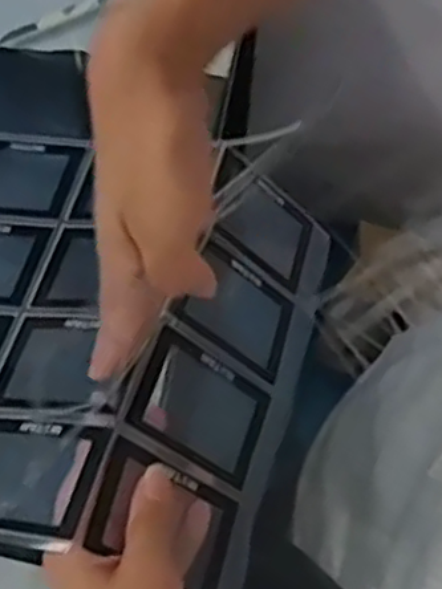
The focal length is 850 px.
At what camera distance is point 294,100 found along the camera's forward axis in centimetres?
104.7

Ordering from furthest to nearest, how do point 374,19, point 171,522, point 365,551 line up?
point 374,19 > point 365,551 > point 171,522

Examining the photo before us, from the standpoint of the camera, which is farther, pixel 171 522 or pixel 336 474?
pixel 336 474

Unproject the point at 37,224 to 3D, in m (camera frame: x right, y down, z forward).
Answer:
(-0.118, -0.045, 0.550)

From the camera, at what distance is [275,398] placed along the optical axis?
0.51 metres

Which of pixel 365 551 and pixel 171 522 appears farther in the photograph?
pixel 365 551

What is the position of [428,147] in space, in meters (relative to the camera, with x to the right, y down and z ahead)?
(0.260, -0.184, 1.064)

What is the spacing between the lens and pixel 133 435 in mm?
448

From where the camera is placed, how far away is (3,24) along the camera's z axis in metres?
1.00

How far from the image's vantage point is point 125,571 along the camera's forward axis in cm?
38.6

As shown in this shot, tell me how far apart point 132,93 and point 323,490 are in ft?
1.29

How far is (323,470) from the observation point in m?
0.63

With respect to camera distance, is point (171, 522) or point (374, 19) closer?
point (171, 522)

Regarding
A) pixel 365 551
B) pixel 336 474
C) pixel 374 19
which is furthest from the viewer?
pixel 374 19

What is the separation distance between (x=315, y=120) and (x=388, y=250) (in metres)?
0.21

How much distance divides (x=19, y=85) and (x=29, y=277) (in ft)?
0.63

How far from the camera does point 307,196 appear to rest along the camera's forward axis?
115.3 cm

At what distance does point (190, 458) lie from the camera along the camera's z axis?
0.47 meters

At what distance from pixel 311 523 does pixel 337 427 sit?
7.4 cm

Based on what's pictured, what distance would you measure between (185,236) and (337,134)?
77.4cm

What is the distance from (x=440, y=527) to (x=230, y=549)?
11.7cm

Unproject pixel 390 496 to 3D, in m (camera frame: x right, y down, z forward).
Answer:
(0.102, 0.122, 0.512)

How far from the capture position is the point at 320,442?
2.168 feet
